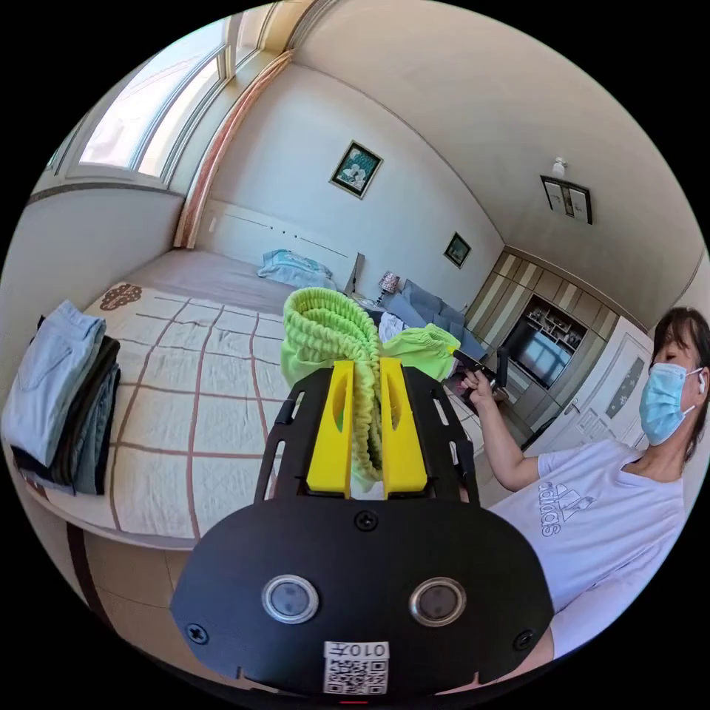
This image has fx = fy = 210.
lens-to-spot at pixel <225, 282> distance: 1.18 metres.
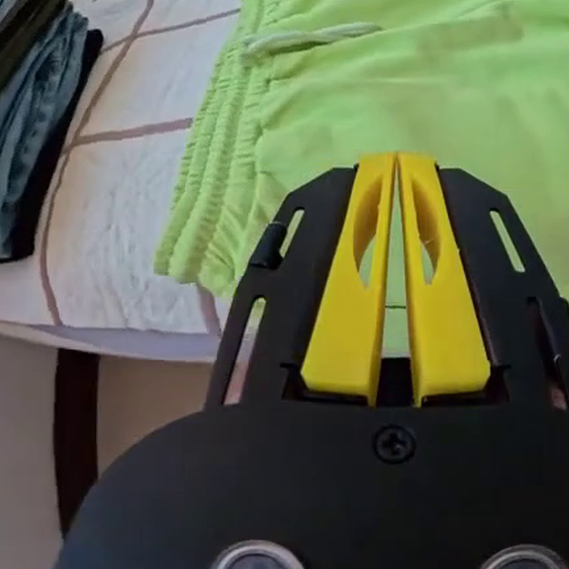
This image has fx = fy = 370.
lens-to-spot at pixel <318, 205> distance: 0.10 metres.
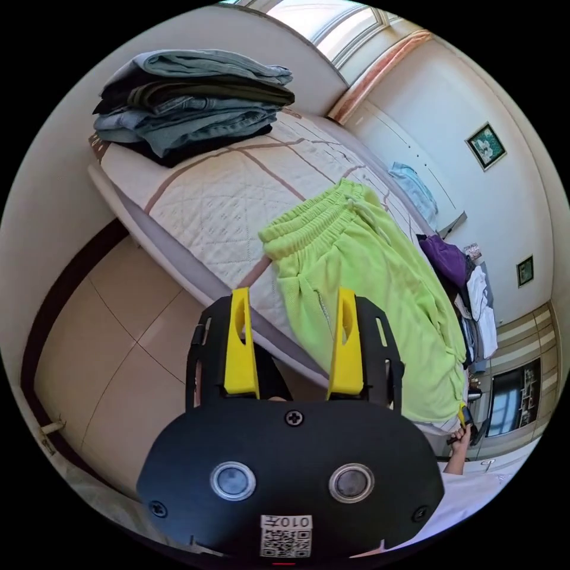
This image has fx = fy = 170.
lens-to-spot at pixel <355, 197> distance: 0.31 metres.
